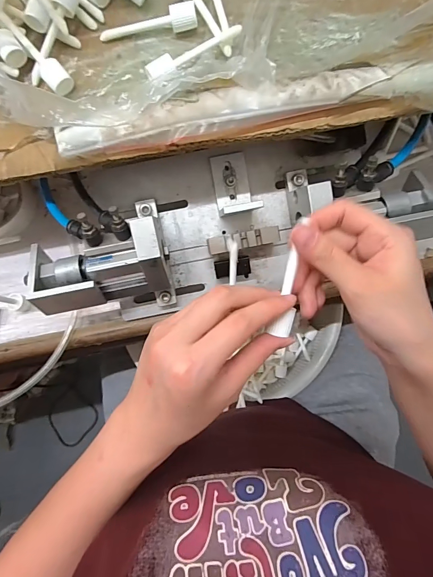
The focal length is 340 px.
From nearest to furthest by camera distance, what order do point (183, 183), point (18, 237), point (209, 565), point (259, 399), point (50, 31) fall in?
1. point (209, 565)
2. point (50, 31)
3. point (183, 183)
4. point (18, 237)
5. point (259, 399)

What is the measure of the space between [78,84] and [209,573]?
0.355 metres

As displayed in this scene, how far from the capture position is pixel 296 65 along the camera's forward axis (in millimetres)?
279

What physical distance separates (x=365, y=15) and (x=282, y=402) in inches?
18.05

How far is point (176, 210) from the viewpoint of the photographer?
355 millimetres

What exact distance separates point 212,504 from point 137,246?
0.199m

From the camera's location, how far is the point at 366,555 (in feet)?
0.625

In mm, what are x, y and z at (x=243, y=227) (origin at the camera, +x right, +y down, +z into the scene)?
(28, -65, 363)

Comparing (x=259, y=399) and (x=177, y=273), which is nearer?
(x=177, y=273)

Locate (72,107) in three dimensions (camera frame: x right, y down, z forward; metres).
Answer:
(-0.102, -0.128, 0.232)

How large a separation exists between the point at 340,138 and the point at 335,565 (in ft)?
1.060

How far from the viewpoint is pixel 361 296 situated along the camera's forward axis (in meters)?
0.220

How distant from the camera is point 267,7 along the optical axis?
283 mm

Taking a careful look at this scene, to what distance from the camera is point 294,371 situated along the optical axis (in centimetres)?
58.2

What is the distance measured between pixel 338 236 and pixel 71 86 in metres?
0.243

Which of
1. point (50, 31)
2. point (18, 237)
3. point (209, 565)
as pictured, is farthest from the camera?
point (18, 237)

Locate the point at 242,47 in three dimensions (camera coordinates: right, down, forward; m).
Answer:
(0.021, -0.201, 0.277)

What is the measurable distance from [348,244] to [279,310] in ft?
0.241

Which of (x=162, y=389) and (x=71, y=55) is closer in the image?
(x=162, y=389)

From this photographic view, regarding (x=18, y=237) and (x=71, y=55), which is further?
(x=18, y=237)

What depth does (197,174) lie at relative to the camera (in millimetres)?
349

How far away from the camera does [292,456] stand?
0.952 feet

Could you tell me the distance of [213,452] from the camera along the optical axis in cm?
30.9
